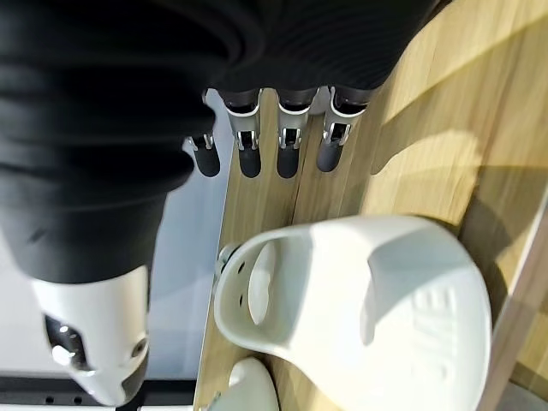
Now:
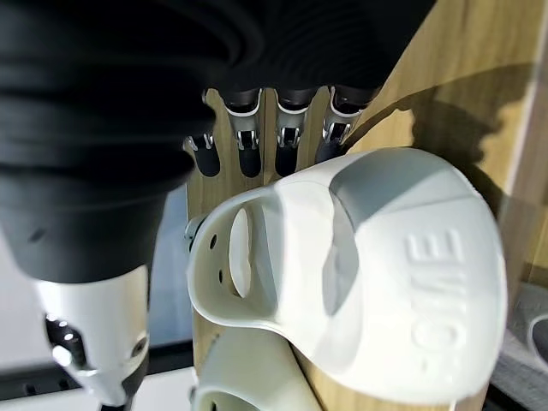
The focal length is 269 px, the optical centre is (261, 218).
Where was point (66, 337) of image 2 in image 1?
on the gripper
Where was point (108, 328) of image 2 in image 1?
on the gripper
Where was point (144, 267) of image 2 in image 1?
on the gripper
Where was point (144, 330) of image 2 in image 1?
on the gripper
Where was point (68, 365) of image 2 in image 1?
on the gripper
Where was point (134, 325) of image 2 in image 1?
on the gripper
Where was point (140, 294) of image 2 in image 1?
on the gripper
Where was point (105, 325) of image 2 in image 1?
on the gripper
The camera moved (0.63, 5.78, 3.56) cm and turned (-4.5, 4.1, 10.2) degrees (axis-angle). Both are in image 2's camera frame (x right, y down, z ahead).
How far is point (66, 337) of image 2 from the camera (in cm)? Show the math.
In image 1: it moves with the camera, so can't triangulate
Depth ≈ 6.3 cm
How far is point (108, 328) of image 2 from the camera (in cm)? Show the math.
In image 1: it moves with the camera, so can't triangulate
Depth ≈ 6.7 cm
